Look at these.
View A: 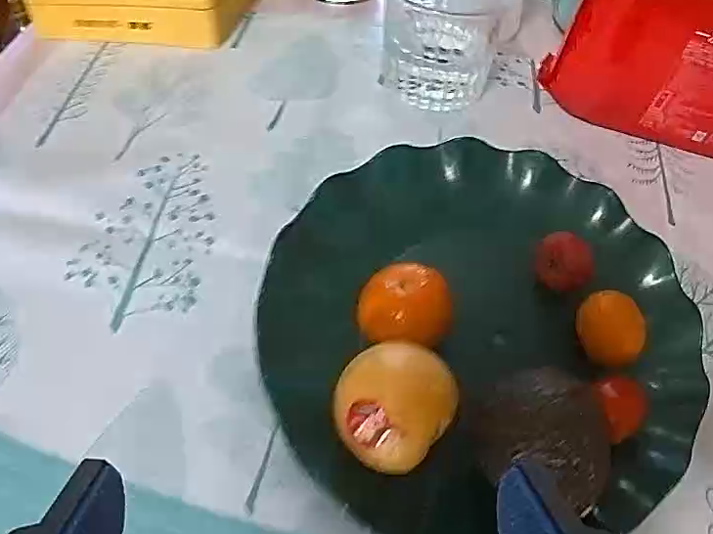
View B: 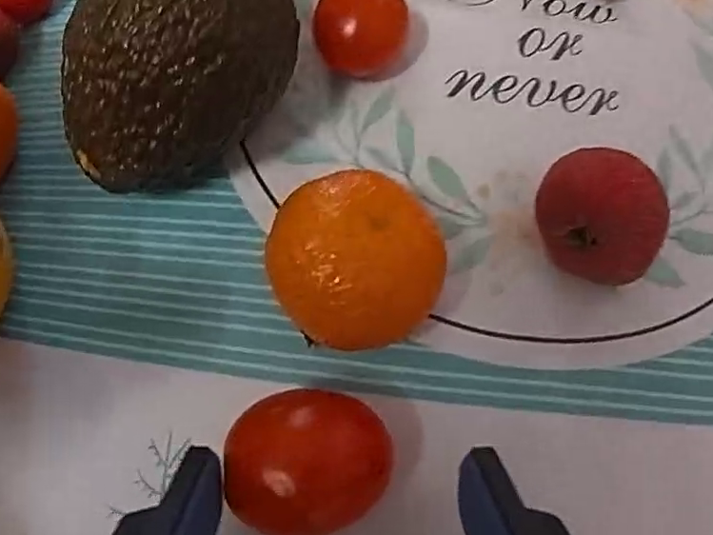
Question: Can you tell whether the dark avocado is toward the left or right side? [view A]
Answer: right

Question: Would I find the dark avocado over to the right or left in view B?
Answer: left

